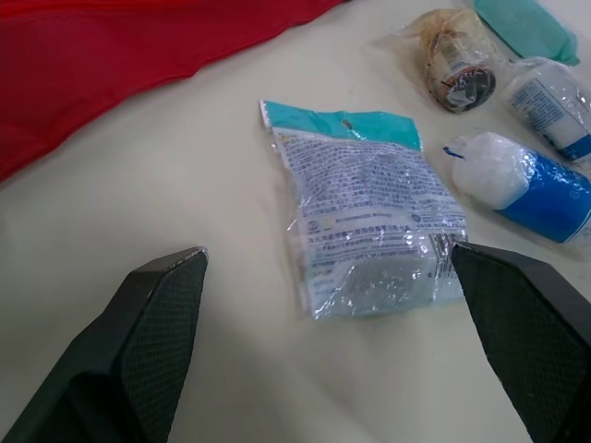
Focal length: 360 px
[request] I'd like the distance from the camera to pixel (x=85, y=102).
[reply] The camera is 10.5 centimeters from pixel (x=85, y=102).
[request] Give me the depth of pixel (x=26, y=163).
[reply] 9.5 centimeters from the camera.
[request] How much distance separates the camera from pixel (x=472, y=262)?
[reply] I'd say 9.0 centimeters.
